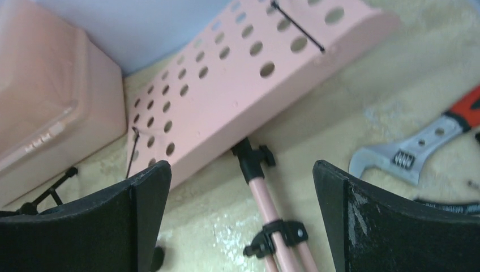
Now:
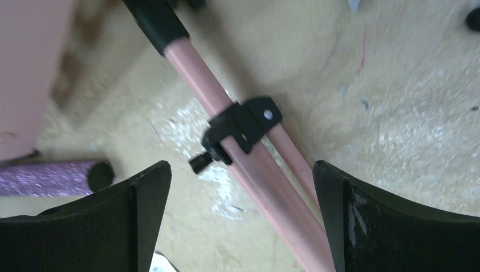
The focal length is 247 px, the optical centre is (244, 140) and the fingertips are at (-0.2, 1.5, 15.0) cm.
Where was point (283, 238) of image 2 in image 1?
out of view
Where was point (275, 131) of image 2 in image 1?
[302, 245]
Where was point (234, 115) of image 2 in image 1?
[282, 224]
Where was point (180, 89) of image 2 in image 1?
[244, 208]
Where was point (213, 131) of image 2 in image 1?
[267, 229]
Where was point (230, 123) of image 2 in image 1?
[280, 225]
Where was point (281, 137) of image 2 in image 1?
[305, 251]
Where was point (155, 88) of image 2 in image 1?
[226, 204]
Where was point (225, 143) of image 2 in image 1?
[274, 235]
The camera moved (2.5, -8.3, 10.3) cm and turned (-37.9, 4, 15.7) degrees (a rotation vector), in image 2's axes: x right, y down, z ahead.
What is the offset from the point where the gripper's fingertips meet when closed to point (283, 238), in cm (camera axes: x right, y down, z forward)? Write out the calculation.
Match in image 1: out of view, so can't triangulate
Depth by eye ≈ 17.0 cm
Right of the camera = (x − centre x) × depth / focal length = (283 − 244) × 17.0 / 247 = 2.7 cm
Down from the camera = (y − centre y) × depth / focal length = (238 − 140) × 17.0 / 247 = 6.7 cm
Offset = (right, down, depth) − fingertips = (2.7, 6.7, 17.0) − (-0.2, 1.5, 15.0) = (2.9, 5.2, 2.0) cm
Is that point where the fingertips would close? no
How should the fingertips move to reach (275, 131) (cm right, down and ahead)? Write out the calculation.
Match in image 1: (302, 245)
Lens distortion: small
Corrected for the turn = (302, 245) rotated by (37.9, -4, -15.7) degrees = (285, 60)
Disparity in y = 60 − 131 = -71 px
Pixels from centre = 60 − 140 = -80 px
Depth = (focal length × move down − pixels from centre × move ahead) / disparity = (247 × (-8.3) − (-80) × 10.3) / (-71) = (-2050.1 − (-824)) / (-71) = -1226.1 / (-71) = 17.3 cm
Right of the camera = (x − centre x) × depth / focal length = (275 − 244) × 17.3 / 247 = 2.2 cm
Down from the camera = (y − centre y) × depth / focal length = (131 − 140) × 17.3 / 247 = -0.6 cm
Offset = (right, down, depth) − fingertips = (2.2, -0.6, 17.3) − (-0.2, 1.5, 15.0) = (2.4, -2.1, 2.3) cm
Is that point where the fingertips would close? no
